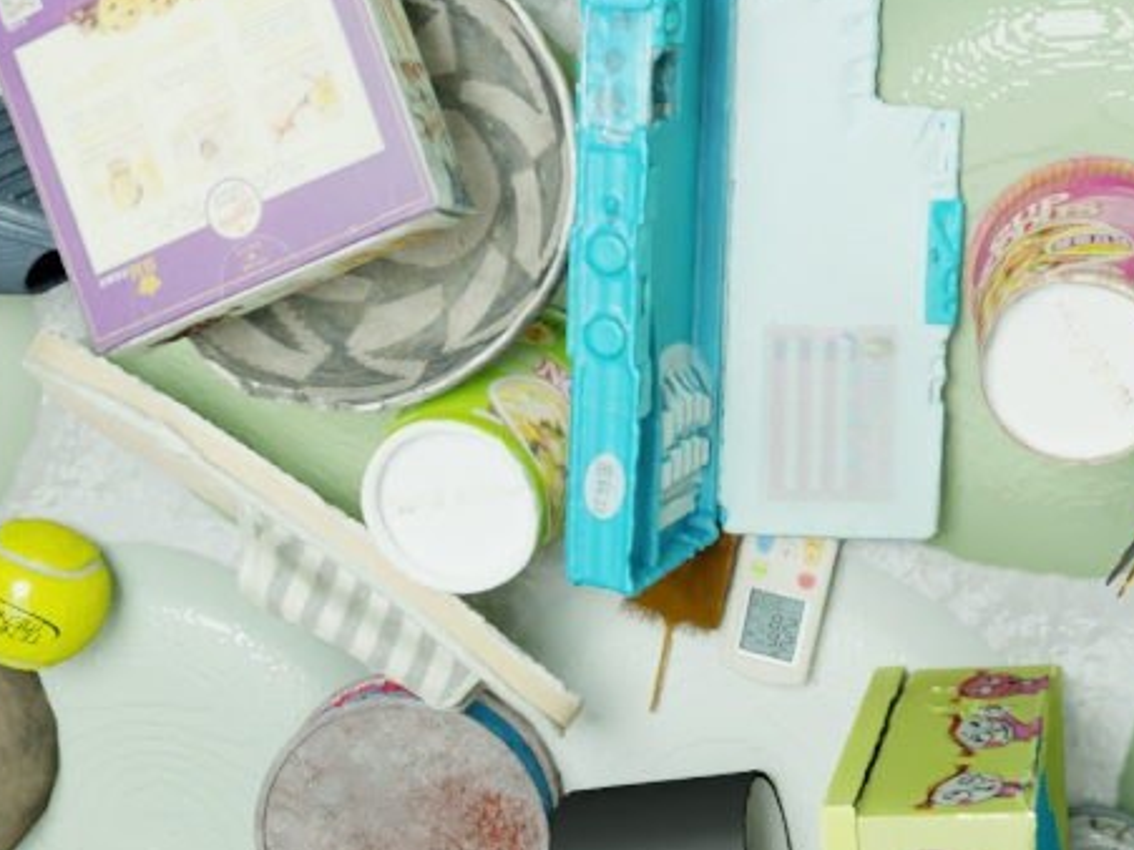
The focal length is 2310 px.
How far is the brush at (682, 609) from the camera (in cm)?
96.5
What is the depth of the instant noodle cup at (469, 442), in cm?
91.1
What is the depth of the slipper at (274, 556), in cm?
94.8
